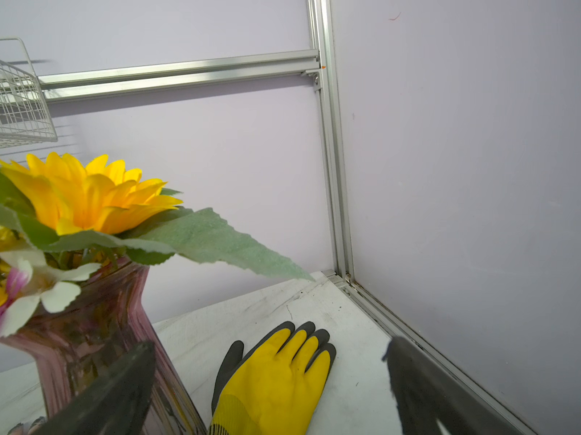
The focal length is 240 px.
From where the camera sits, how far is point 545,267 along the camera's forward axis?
0.24 meters

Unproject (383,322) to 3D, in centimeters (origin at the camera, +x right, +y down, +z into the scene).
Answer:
(15.0, 16.1, 42.2)

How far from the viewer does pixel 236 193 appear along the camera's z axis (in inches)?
18.37

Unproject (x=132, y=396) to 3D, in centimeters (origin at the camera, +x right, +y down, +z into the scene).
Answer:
(-5.3, 5.6, 7.8)

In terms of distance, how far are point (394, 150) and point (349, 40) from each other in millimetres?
191

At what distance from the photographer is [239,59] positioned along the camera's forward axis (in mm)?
391

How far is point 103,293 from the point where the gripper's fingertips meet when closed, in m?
0.10

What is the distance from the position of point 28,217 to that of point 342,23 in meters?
0.48

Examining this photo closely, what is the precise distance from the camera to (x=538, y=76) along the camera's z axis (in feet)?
0.70

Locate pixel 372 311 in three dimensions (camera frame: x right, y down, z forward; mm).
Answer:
(142, 155, 450)

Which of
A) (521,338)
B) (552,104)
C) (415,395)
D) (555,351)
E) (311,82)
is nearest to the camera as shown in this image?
(415,395)

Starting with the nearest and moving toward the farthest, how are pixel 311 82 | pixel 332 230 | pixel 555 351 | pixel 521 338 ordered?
1. pixel 555 351
2. pixel 521 338
3. pixel 311 82
4. pixel 332 230

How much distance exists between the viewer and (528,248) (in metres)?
0.25

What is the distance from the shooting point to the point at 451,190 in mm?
303

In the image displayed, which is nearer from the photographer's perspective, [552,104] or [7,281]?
[7,281]

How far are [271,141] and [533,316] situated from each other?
0.41 m

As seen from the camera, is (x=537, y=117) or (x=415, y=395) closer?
(x=415, y=395)

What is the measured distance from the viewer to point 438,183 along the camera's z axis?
0.32 m

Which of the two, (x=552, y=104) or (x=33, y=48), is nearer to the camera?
(x=552, y=104)

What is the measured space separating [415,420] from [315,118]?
47.4cm

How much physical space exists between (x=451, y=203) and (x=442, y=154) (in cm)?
5.6

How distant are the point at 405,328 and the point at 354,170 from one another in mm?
262

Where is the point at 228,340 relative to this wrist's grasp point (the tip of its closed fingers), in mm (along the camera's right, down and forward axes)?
(-90, 131, 283)

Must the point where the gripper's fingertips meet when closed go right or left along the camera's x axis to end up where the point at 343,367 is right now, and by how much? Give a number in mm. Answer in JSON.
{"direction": "right", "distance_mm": 75}

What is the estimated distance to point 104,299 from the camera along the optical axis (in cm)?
12.9

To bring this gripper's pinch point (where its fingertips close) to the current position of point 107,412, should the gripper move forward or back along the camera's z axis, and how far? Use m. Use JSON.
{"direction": "back", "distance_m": 0.030}

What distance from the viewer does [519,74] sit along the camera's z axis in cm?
22.4
